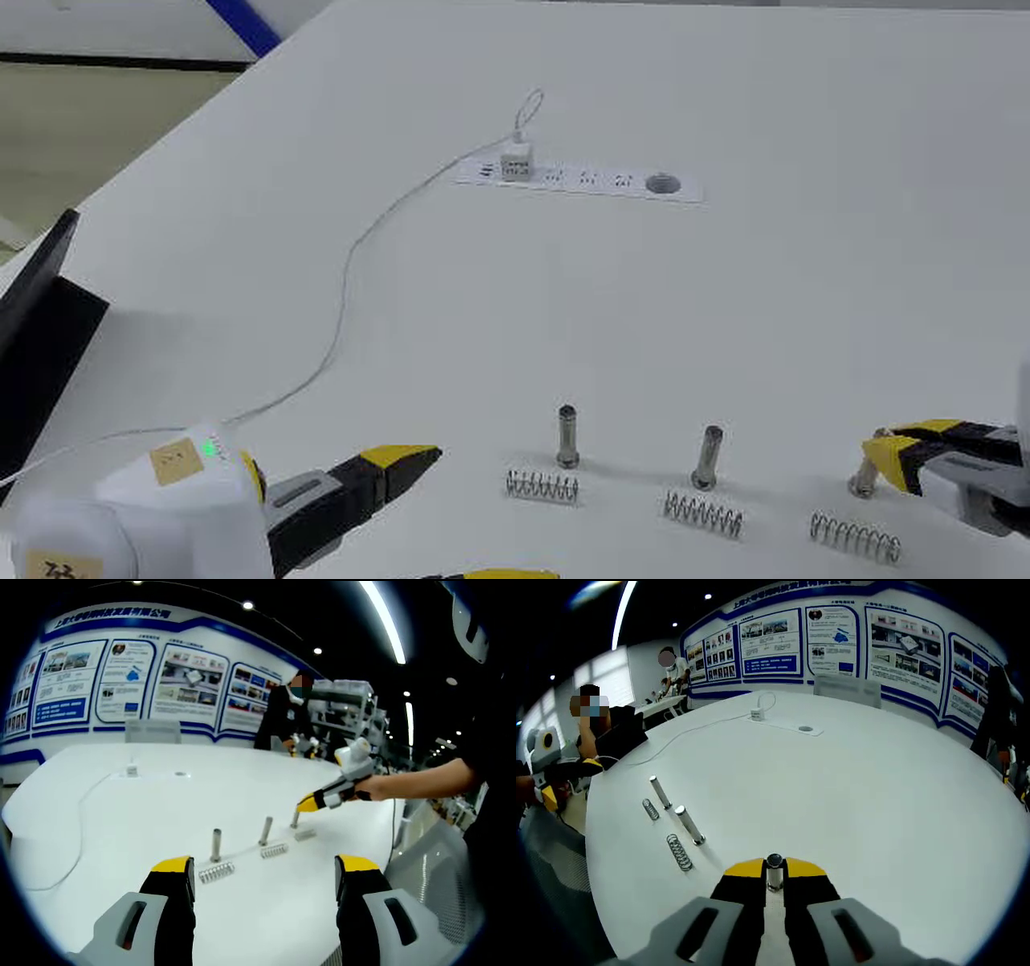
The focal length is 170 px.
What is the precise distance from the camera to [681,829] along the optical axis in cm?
19.7

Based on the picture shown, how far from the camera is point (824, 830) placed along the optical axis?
19.3 centimetres

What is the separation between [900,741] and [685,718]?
2.811 feet

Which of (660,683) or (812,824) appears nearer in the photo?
(812,824)

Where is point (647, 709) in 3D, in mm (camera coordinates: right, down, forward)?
(-1547, -843, 1481)

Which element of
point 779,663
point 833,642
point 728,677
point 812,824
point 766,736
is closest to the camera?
point 812,824

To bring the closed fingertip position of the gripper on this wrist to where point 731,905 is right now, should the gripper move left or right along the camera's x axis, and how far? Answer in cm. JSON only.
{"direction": "left", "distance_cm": 2.2}

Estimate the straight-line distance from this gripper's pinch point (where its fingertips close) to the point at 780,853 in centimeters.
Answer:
5.1

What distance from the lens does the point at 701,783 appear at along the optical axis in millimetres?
277

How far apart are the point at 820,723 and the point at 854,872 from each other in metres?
0.44

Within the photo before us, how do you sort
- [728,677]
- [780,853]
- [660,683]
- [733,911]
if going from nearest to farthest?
[733,911]
[780,853]
[728,677]
[660,683]

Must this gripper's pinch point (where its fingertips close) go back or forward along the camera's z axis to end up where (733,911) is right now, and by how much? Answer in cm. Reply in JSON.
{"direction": "back", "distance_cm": 7.8}

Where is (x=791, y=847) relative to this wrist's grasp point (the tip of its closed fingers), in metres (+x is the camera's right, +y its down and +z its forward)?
(0.014, 0.015, 0.052)

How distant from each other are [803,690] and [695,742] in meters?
2.10

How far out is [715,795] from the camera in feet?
0.82

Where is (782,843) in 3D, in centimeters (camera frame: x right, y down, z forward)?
(0.7, 7.3, 18.2)

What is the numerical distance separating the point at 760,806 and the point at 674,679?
2.97 m

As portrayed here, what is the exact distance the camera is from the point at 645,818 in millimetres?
211

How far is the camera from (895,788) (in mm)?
243

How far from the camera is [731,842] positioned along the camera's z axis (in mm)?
184

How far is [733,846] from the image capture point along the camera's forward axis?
0.18 m

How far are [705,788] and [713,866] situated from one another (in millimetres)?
141

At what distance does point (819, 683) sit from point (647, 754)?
981 mm

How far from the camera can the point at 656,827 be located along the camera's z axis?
0.647ft

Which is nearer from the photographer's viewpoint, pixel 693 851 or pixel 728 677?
pixel 693 851

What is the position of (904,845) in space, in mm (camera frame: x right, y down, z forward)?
(164, 85, 158)

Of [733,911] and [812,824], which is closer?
[733,911]
